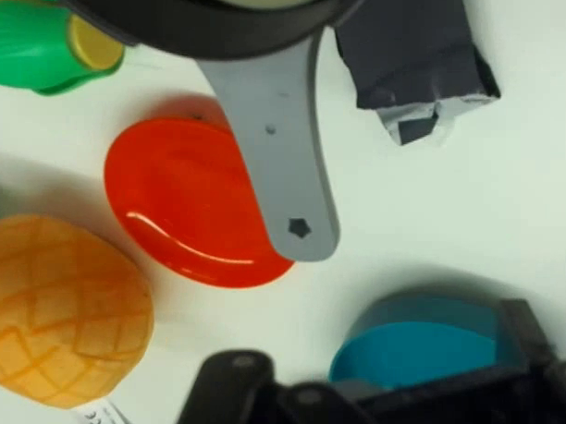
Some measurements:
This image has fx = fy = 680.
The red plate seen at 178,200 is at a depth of three hundred twenty-nine millimetres.
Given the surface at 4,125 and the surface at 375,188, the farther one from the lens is the surface at 4,125.
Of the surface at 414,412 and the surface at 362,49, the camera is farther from the surface at 362,49.
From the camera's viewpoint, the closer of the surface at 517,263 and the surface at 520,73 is the surface at 520,73.
